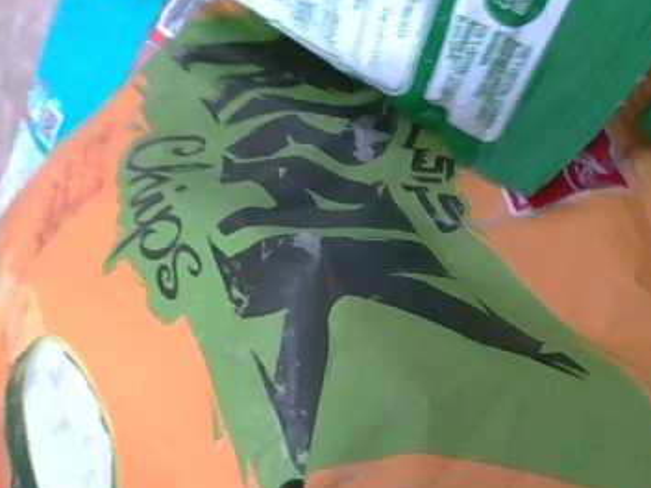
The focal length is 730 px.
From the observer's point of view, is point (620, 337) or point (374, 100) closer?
point (620, 337)

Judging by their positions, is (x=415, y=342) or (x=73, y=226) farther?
(x=73, y=226)

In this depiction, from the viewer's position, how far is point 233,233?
11.7 centimetres

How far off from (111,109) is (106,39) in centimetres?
5.7

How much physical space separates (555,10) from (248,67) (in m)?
0.060

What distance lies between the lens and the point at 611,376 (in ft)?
0.341

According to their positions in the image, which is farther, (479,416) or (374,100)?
(374,100)

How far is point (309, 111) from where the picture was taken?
0.439 ft

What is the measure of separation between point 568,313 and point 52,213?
104mm

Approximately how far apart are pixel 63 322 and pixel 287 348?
5.3 cm

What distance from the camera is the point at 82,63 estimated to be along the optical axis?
211 mm

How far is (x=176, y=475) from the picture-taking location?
0.109 m

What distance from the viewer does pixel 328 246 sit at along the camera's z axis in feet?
0.361

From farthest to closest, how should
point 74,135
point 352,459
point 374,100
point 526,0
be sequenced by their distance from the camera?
point 74,135
point 374,100
point 526,0
point 352,459

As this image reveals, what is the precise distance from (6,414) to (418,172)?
90 mm

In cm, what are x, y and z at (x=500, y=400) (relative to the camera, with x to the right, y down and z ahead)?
(2.3, 2.1, 9.5)

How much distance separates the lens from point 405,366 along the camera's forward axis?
95 millimetres

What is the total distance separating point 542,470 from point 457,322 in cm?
2.3

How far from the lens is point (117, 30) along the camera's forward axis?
7.99 inches

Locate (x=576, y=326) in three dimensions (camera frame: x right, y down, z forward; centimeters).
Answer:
(3.8, 1.3, 11.1)

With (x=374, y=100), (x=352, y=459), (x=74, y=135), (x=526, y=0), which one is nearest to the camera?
(x=352, y=459)

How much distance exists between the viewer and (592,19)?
0.107 m

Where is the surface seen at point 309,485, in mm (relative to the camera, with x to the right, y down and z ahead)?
(-2, 28, 83)
